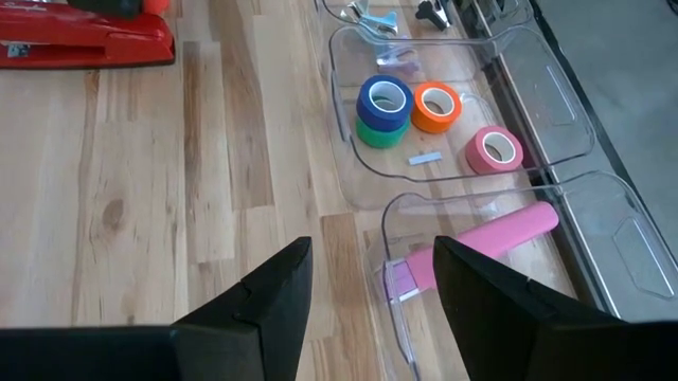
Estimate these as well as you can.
(1) If you nudge a selection box from the blue roll at column 385, row 105 to the red stapler on this image using arrow keys, do you press right or left?
Solution: Left.
(2) Which way, leftward or rightward in the camera's view, must the red stapler be slid to knock into the blue roll at column 385, row 105?
Solution: Rightward.
(3) If a waterline drawn on the image rose steadily from its bottom edge, which of the blue roll at column 385, row 105 or the red stapler would it reach first?
Solution: The blue roll.
